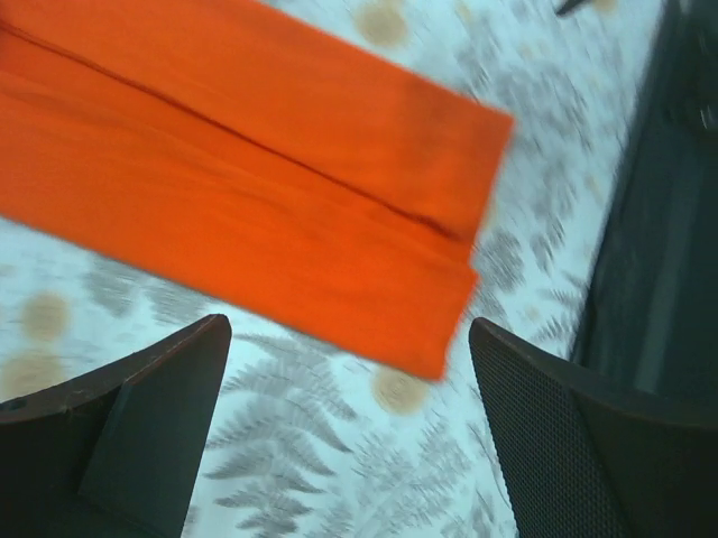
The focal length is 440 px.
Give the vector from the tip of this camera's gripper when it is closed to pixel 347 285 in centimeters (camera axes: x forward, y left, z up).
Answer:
(16.3, 0.1, 0.9)

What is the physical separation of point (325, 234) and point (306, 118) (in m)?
0.091

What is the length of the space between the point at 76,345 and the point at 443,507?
0.264 meters

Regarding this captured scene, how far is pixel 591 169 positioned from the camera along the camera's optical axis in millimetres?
369

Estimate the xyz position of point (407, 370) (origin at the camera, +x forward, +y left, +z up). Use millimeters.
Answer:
(309, -40, -68)

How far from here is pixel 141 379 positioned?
9.0cm

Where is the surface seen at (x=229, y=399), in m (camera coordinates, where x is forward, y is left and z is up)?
(0.288, 0.079, -0.083)

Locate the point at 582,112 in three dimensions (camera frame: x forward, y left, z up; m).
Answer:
(0.379, -0.203, 0.140)

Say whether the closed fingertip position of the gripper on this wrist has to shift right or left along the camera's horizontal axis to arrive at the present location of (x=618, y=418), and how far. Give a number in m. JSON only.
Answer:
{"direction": "right", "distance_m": 0.043}

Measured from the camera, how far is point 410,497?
0.964 feet

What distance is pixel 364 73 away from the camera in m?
0.348

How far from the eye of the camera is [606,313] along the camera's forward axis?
345 mm

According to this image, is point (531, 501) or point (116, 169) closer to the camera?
point (531, 501)

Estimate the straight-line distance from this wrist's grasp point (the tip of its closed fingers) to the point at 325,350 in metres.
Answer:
0.159

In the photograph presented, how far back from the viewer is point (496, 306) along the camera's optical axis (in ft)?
1.084

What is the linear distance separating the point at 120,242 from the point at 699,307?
45.1cm

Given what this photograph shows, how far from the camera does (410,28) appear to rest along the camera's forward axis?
367mm

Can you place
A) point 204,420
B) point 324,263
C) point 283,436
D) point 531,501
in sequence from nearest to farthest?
point 531,501 → point 204,420 → point 283,436 → point 324,263

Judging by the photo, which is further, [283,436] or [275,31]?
[275,31]

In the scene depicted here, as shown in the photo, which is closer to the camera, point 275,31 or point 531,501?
point 531,501

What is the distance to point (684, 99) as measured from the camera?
15.59 inches

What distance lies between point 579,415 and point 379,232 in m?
0.253

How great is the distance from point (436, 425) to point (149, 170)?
0.267 meters

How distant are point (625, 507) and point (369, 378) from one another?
244 millimetres

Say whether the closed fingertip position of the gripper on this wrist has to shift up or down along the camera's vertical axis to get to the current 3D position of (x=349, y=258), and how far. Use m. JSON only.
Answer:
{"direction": "up", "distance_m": 0.029}

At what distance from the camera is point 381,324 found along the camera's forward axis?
312 mm

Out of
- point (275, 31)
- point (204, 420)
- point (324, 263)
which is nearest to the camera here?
point (204, 420)
